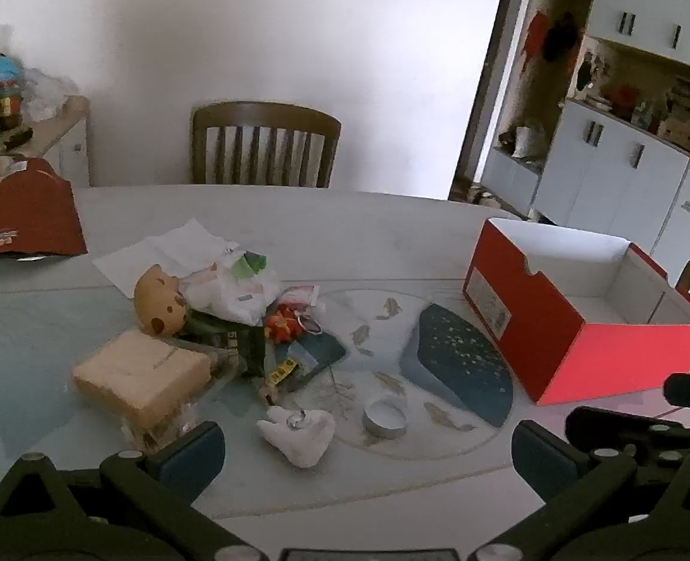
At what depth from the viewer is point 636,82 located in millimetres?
2179

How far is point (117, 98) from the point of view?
1.145m

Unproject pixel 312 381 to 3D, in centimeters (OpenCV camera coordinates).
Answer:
(-3.0, 9.0, 39.7)

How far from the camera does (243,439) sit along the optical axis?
32.9 cm

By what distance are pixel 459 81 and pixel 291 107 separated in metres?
0.600

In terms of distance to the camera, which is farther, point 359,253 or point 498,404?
point 359,253

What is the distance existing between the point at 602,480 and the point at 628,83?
10.084 ft

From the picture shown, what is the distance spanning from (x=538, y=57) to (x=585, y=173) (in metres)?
1.136

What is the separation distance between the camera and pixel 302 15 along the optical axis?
1178mm

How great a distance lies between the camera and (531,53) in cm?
278.3

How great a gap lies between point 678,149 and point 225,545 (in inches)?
96.12

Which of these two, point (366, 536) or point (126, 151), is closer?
point (366, 536)

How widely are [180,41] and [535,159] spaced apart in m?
2.530

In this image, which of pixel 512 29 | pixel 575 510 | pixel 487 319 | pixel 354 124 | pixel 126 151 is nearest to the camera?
pixel 575 510

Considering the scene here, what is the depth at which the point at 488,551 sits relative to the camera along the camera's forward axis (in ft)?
0.186

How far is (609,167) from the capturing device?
7.050 feet

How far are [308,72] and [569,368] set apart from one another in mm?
1211

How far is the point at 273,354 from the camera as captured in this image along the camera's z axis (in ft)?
1.370

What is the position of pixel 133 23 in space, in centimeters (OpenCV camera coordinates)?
(-61.8, -75.6, 103.6)

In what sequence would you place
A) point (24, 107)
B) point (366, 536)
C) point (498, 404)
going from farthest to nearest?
point (24, 107), point (498, 404), point (366, 536)

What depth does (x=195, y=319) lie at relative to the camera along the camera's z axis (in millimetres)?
399

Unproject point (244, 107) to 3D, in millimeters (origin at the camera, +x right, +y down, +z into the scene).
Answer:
(-303, -521, 1252)

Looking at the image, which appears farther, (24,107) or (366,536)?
(24,107)
